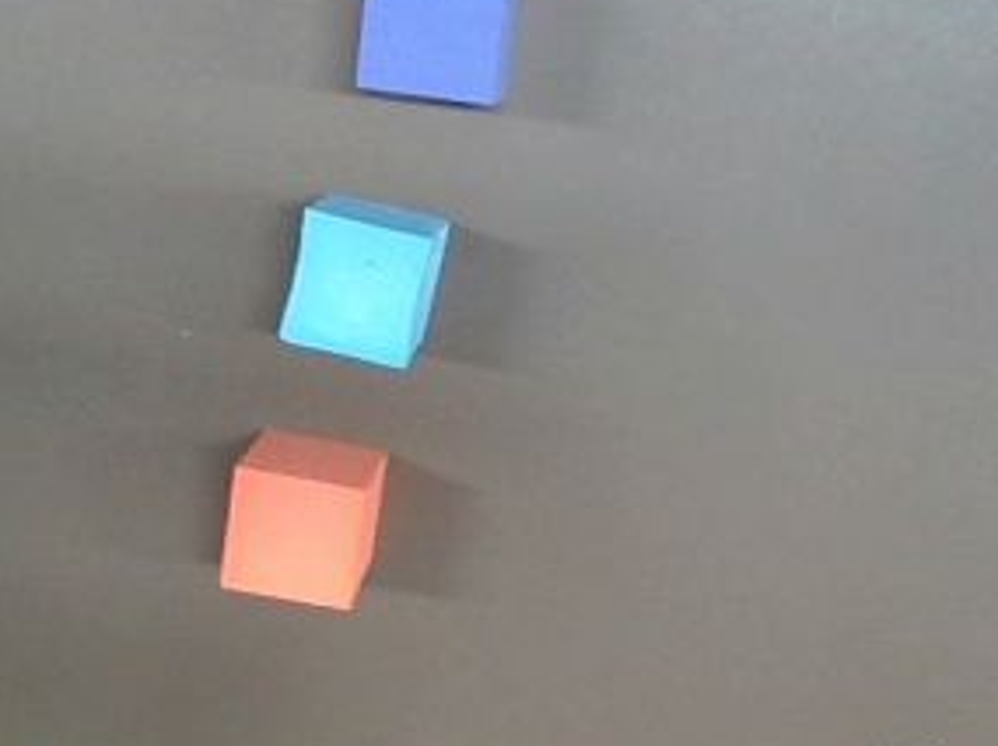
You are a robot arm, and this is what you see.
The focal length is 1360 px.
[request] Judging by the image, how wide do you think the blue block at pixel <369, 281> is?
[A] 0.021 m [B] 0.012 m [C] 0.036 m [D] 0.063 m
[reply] D
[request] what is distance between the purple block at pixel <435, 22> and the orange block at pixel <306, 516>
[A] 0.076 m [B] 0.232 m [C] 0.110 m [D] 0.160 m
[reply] B
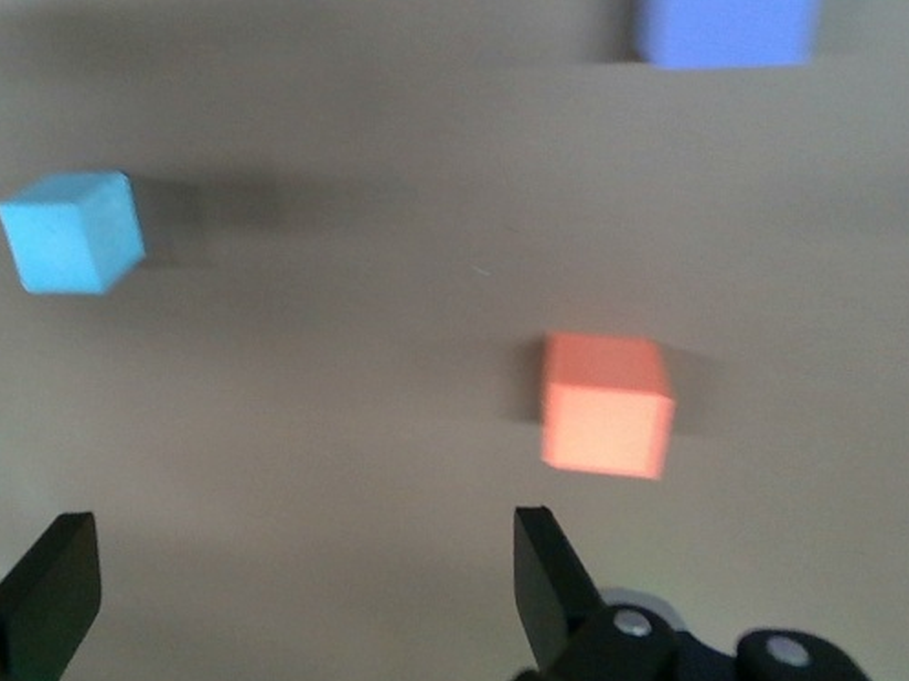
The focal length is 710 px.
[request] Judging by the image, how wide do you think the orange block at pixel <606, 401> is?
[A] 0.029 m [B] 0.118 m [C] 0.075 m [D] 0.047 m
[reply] C
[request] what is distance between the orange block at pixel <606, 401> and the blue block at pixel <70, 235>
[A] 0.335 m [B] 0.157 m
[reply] A
